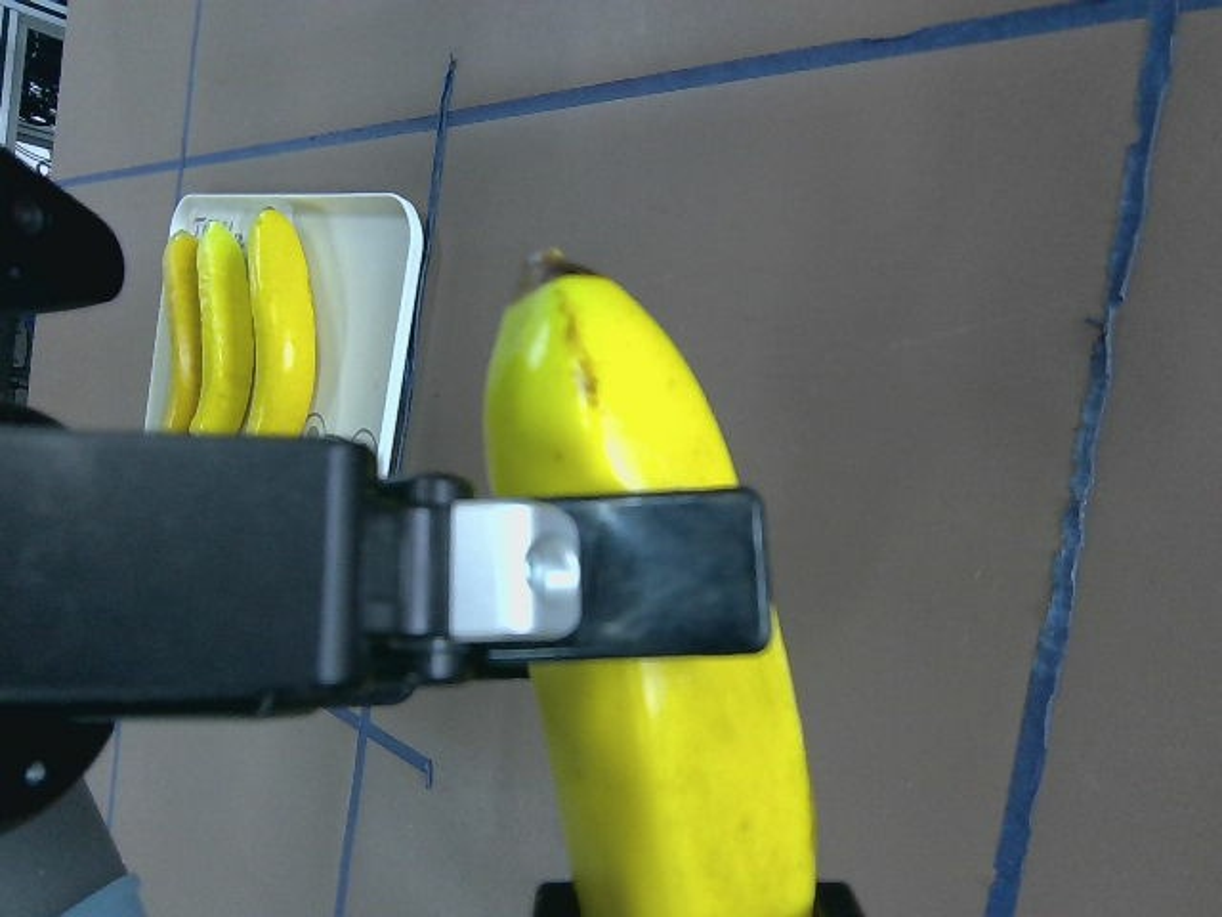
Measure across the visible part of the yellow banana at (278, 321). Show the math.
Physical size ≈ 4.5 cm
Edges: (255, 321), (314, 322)
Size in pixels = √((314 − 255)² + (322 − 321)²) = 59 px
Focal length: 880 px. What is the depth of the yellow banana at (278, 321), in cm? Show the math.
Depth = focal length × physical size / size in pixels = 880 × 4.5 / 59 = 67.1 cm
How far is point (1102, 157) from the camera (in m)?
0.307
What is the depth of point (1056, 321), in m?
0.314
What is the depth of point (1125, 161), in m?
0.302
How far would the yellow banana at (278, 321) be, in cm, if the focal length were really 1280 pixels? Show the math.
Depth = focal length × physical size / size in pixels = 1280 × 4.5 / 59 = 97.6 cm
